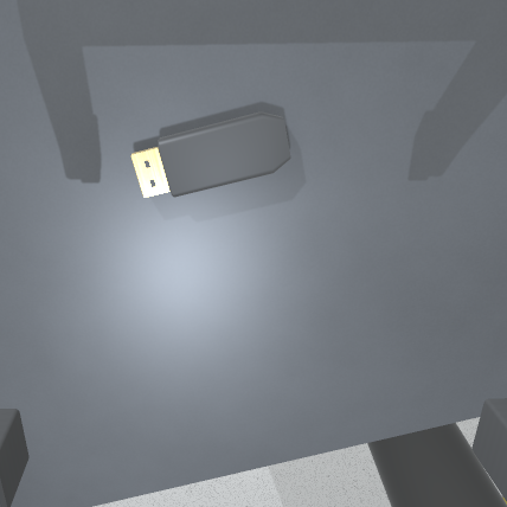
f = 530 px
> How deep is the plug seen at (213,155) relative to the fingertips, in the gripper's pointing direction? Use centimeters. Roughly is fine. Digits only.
7
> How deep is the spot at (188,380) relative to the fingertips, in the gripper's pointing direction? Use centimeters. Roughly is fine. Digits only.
8
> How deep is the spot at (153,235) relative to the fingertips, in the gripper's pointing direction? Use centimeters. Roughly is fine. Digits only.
8
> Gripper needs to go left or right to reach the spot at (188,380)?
left
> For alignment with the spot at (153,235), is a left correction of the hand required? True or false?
true
